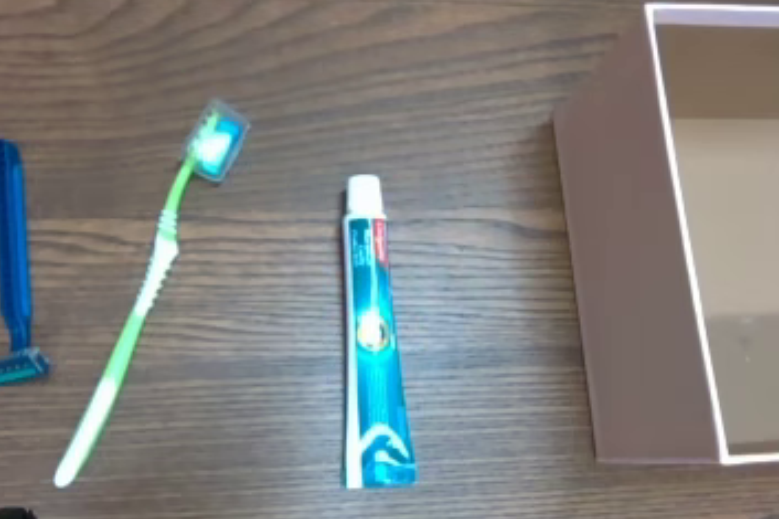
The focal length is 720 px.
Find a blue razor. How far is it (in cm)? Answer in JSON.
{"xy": [23, 365], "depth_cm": 30.7}
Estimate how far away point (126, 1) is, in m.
0.364
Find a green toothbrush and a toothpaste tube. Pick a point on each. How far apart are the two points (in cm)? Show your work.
Green toothbrush: at (219, 135), depth: about 34.1 cm
Toothpaste tube: at (380, 464), depth: about 32.1 cm
Offset in the image plane: about 17.0 cm
Depth offset = 34.1 - 32.1 = 2.0 cm
Straight-line distance = sqrt(offset in the image plane^2 + depth offset^2) = sqrt(17.0^2 + 2.0^2) = 17.1 cm
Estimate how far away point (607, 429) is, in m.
0.336
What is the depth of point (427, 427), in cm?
34.0
